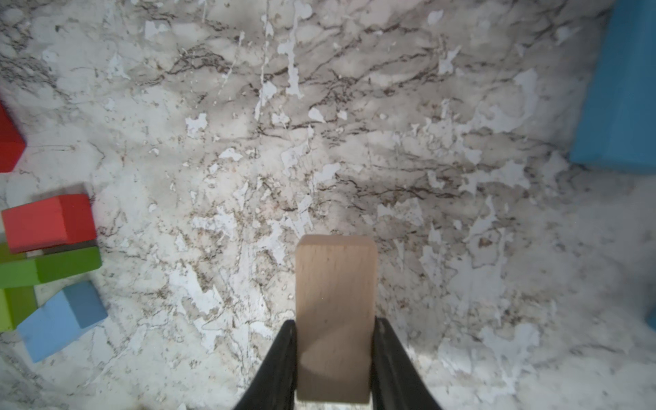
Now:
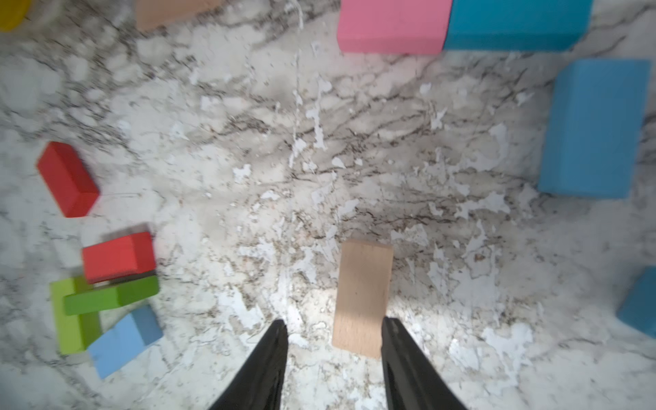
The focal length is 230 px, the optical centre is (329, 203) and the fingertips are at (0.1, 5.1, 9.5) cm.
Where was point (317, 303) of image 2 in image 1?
[284, 289]
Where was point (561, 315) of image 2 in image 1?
[578, 316]
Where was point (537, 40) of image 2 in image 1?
out of view
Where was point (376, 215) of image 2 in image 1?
[360, 184]
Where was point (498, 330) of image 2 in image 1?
[498, 330]
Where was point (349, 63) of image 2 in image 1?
out of view
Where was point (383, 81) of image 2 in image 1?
[380, 6]
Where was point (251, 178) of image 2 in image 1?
[208, 131]
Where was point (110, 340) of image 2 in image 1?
[41, 320]
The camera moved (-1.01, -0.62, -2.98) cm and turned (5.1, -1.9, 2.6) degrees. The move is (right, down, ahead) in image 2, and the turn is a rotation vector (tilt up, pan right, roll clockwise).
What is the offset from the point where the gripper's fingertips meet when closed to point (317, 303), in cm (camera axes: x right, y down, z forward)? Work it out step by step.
Same point in image 1: (284, 289)
Lens distortion: small
With the camera's turn undone = (284, 289) rotated by (-5.1, 1.9, -2.6) degrees = (295, 314)
Parallax in x = 295 − 317 = -22 px
Pixels from centre = 295 − 329 = -34 px
Depth = (focal length × move right − pixels from centre × move ahead) / parallax = (230 × (-1.01) − (-34) × (-2.98)) / (-22) = (-232.3 − 101.32) / (-22) = -333.62 / (-22) = 15.2 cm
Right of the camera ≈ -0.8 cm
Down from the camera ≈ 6.1 cm
From the fingertips = (right, down, depth) − fingertips = (-0.8, 6.1, 15.2) − (0.1, 5.1, 9.5) = (-0.9, 1.0, 5.7) cm
Between the fingers? no
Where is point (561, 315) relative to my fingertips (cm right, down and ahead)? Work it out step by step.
Same point in image 1: (578, 316)
Lens distortion: small
With the camera's turn undone = (578, 316) rotated by (-5.1, 1.9, -2.6) degrees = (614, 335)
Parallax in x = 614 − 561 = 53 px
Pixels from centre = 614 − 329 = 285 px
Depth = (focal length × move right − pixels from centre × move ahead) / parallax = (230 × (-1.01) − 285 × (-2.98)) / 53 = (-232.3 − (-849.3)) / 53 = 617 / 53 = 11.6 cm
Right of the camera ≈ 11.8 cm
Down from the camera ≈ 5.3 cm
From the fingertips = (right, down, depth) − fingertips = (11.8, 5.3, 11.6) − (0.1, 5.1, 9.5) = (11.7, 0.2, 2.1) cm
Between the fingers? no
